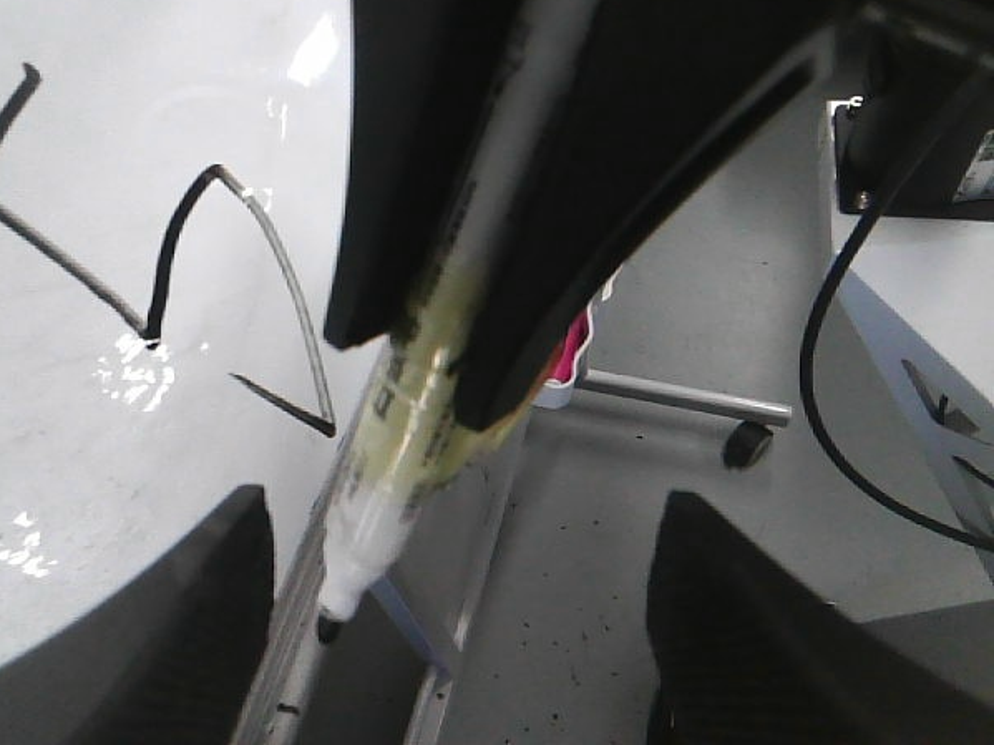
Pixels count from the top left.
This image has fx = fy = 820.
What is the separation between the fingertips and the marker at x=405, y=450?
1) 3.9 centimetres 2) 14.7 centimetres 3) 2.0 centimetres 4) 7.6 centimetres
3) 2.0 centimetres
